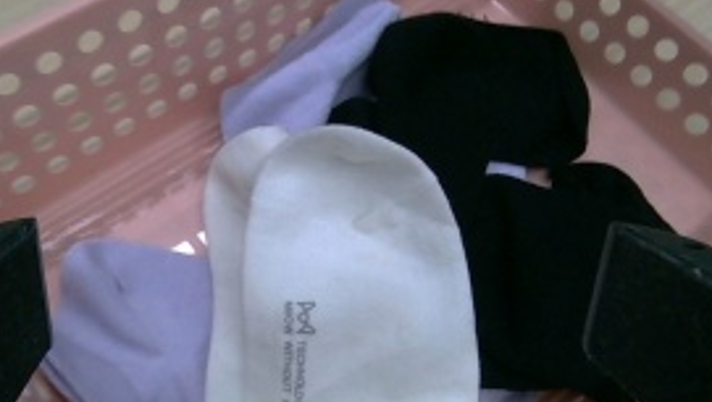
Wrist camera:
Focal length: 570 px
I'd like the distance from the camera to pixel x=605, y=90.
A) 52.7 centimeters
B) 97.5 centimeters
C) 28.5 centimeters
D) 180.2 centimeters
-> C
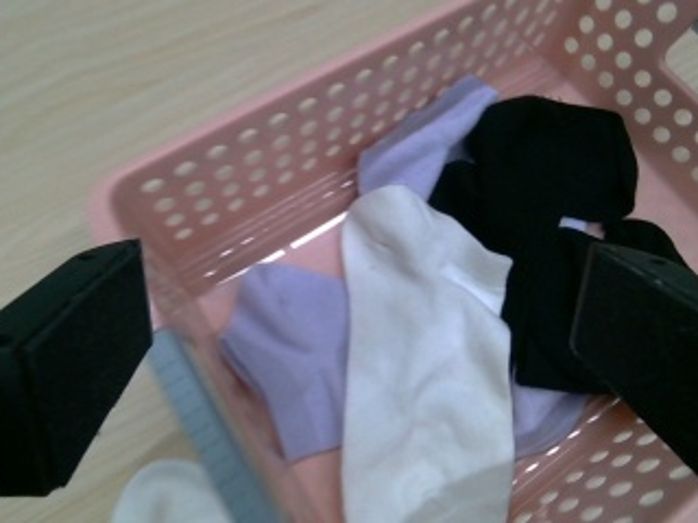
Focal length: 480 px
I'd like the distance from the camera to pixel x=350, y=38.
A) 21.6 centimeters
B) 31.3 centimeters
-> B
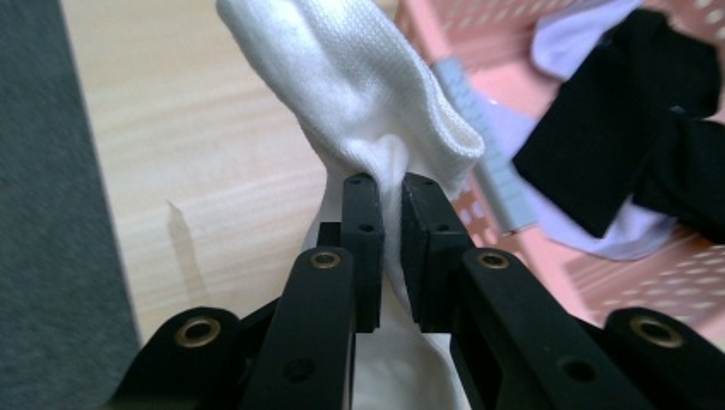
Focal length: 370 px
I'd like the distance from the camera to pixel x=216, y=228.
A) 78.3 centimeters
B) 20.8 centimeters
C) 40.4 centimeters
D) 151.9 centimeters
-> B
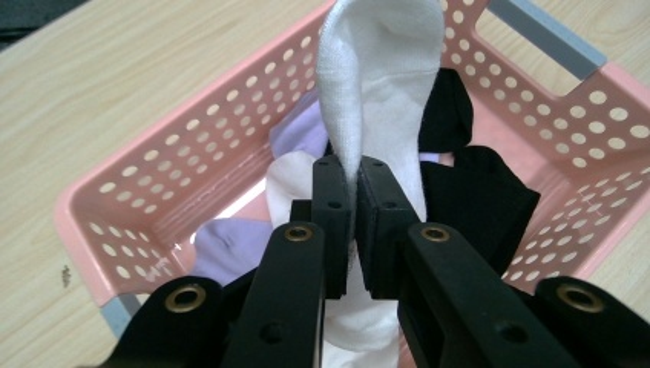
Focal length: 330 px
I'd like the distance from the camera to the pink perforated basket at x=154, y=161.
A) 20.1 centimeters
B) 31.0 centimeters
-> A
